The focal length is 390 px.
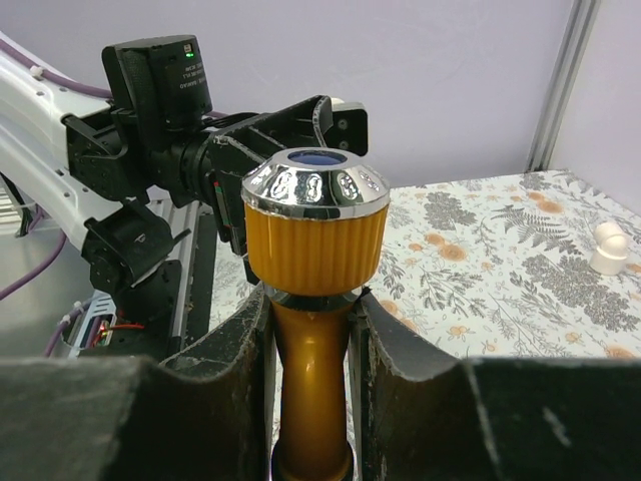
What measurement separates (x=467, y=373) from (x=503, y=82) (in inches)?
33.35

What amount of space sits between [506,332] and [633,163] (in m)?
0.43

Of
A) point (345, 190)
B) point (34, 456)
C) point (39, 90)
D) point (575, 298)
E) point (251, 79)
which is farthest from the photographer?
point (251, 79)

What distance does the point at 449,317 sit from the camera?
487mm

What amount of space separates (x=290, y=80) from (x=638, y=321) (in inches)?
24.04

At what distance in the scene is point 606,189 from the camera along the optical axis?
71.2cm

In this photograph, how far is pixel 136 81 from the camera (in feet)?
0.86

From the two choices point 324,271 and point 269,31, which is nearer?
point 324,271

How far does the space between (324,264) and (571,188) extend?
0.80m

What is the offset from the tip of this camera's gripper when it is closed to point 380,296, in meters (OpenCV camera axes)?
(0.083, 0.054, 0.372)

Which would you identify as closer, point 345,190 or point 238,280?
point 345,190

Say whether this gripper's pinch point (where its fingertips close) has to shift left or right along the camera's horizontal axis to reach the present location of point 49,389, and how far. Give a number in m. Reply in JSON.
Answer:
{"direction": "left", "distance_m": 0.021}

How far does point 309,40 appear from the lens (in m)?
0.65

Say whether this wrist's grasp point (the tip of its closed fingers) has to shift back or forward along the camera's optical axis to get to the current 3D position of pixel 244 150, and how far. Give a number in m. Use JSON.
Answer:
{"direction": "forward", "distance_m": 0.054}

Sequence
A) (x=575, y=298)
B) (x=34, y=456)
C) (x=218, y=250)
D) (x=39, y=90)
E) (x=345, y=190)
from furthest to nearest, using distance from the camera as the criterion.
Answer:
(x=218, y=250) → (x=575, y=298) → (x=39, y=90) → (x=345, y=190) → (x=34, y=456)

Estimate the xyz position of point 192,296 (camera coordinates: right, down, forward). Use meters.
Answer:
(-0.177, 0.076, 0.550)

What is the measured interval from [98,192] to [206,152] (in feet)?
0.44

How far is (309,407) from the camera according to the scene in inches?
4.20

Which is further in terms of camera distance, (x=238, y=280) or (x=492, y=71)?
(x=492, y=71)

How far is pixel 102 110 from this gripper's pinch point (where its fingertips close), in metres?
0.29

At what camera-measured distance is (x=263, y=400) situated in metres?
0.10

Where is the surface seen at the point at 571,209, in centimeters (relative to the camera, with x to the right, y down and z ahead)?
(43.7, -5.5, 67.3)

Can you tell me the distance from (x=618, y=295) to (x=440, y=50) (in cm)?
48.3

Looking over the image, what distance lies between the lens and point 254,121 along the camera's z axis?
231mm

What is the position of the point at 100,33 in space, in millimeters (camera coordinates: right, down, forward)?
(-334, -319, 594)

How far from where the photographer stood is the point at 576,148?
0.76m

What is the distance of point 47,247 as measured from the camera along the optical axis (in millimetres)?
641
